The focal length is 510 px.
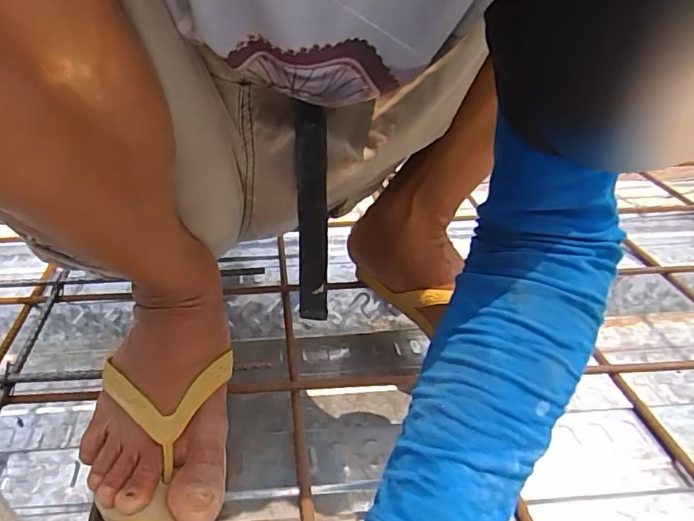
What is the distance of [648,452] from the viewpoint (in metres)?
0.433

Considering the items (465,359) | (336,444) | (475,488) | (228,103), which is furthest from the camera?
(336,444)

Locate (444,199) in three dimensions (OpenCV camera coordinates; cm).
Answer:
(8.7, -5.6, 48.9)

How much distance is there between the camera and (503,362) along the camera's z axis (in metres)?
0.261

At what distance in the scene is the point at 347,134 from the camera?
41.4 centimetres

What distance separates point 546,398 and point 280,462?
0.217 metres

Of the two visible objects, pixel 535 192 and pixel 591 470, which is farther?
pixel 591 470

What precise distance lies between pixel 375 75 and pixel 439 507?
218 millimetres

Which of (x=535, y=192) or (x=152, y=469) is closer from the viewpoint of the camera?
(x=535, y=192)

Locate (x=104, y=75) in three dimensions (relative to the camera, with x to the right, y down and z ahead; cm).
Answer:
(-9.7, -7.4, 19.3)

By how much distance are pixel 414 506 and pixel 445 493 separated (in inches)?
0.60

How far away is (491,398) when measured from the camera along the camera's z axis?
0.827ft

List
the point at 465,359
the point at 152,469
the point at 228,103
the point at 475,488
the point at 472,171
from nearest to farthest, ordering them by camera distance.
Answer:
the point at 475,488 < the point at 465,359 < the point at 152,469 < the point at 228,103 < the point at 472,171

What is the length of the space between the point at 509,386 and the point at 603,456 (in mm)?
233

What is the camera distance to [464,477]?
0.240m

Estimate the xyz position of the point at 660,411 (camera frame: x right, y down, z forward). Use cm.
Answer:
(25.8, 12.7, 46.7)

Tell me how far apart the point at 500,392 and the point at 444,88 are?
238mm

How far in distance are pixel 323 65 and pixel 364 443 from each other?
290 mm

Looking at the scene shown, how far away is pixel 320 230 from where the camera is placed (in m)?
0.416

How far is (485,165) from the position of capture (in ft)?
1.540

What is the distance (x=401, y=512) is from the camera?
23.4 cm

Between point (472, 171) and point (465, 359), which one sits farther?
point (472, 171)

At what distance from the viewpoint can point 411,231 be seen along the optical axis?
0.496 m
